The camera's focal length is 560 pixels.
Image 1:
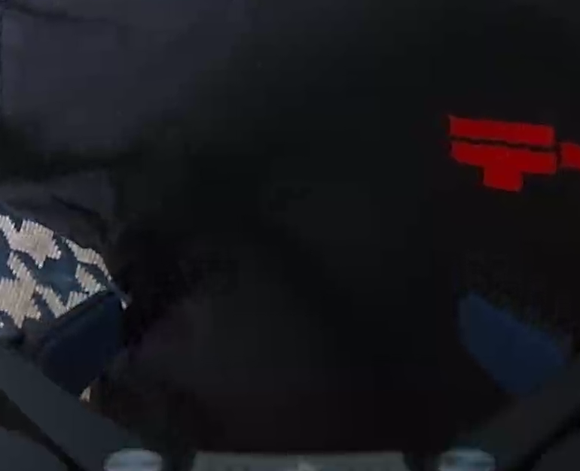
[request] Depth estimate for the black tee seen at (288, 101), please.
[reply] Relative to the camera, the black tee seen at (288, 101) sits at a depth of 19.1 cm.
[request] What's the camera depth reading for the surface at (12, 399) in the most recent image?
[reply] The surface at (12, 399) in the most recent image is at a depth of 7.4 cm.
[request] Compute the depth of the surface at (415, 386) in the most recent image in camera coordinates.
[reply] The depth of the surface at (415, 386) in the most recent image is 14.9 cm.
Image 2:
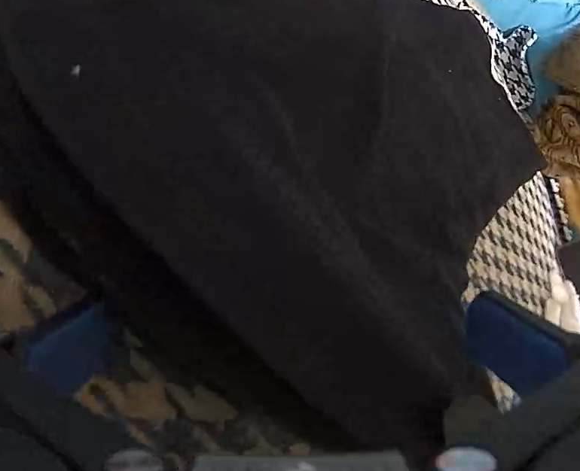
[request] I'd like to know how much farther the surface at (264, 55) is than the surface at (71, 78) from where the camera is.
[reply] Relative to the camera, the surface at (264, 55) is deeper than the surface at (71, 78) by 7.6 cm.
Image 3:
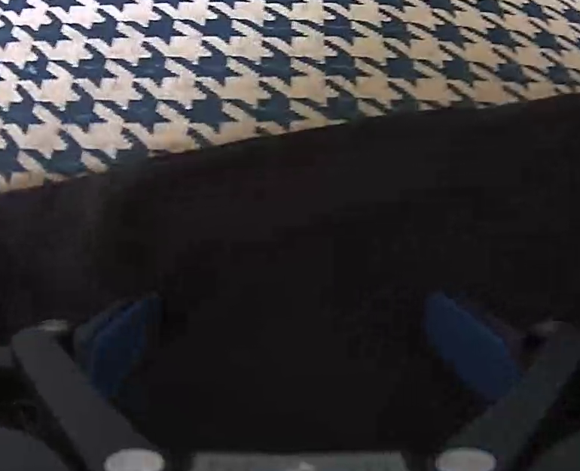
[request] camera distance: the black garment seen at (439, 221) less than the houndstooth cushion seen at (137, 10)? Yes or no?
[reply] Yes.
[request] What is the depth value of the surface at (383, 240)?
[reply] Along the camera's viewing axis, the surface at (383, 240) is 16.2 cm out.
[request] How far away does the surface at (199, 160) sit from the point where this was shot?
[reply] From where the picture was taken, the surface at (199, 160) is about 17.2 cm away.
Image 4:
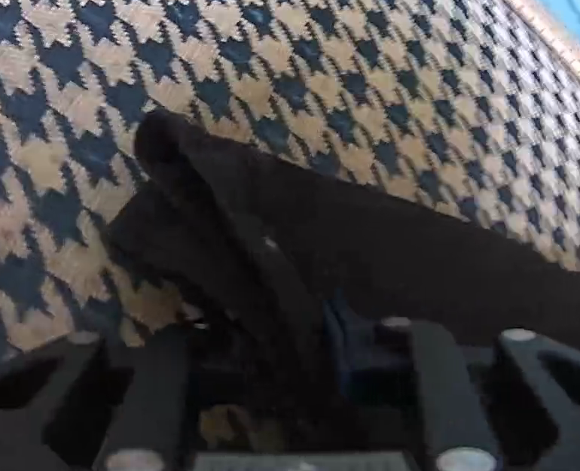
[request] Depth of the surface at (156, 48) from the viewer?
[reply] In this image, the depth of the surface at (156, 48) is roughly 16.6 cm.
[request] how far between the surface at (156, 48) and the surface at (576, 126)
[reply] From the surface at (156, 48) to the surface at (576, 126) it is 28.8 cm.
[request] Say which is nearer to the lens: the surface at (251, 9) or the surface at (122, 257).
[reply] Of the surface at (251, 9) and the surface at (122, 257), the lower depth value goes to the surface at (122, 257).
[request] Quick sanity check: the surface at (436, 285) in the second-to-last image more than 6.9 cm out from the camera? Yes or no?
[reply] Yes.
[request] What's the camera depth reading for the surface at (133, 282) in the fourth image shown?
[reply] The surface at (133, 282) in the fourth image shown appears at a camera distance of 14.0 cm.
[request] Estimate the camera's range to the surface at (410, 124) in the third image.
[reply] Measured from the camera, the surface at (410, 124) in the third image is 18.1 cm away.
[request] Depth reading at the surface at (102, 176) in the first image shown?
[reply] From the lens, the surface at (102, 176) in the first image shown is about 16.6 cm away.
